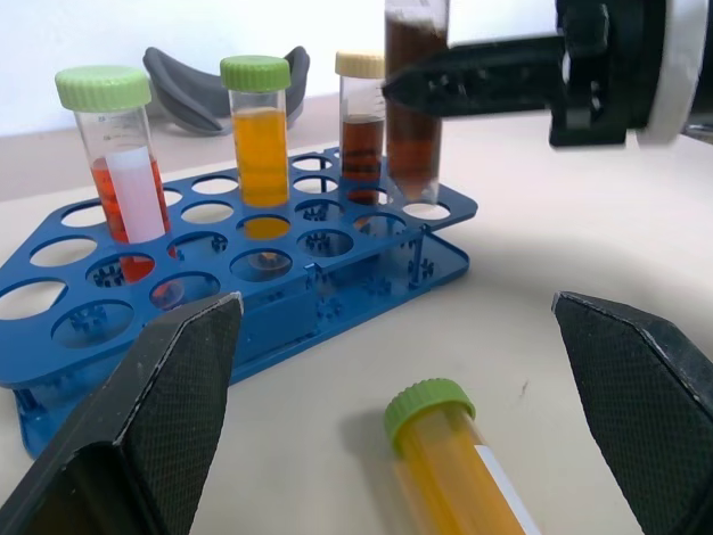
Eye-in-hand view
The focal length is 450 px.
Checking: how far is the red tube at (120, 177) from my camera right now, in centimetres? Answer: I'd estimate 19.9 centimetres.
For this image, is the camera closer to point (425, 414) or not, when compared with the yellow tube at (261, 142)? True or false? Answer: True.
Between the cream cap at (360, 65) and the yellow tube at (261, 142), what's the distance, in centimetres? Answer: Approximately 7.1 centimetres.
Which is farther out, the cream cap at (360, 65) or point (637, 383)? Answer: I think the cream cap at (360, 65).
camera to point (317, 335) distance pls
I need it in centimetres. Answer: Somewhere near 22.3 centimetres.
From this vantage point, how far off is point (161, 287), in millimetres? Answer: The camera is 193 millimetres from point (161, 287).
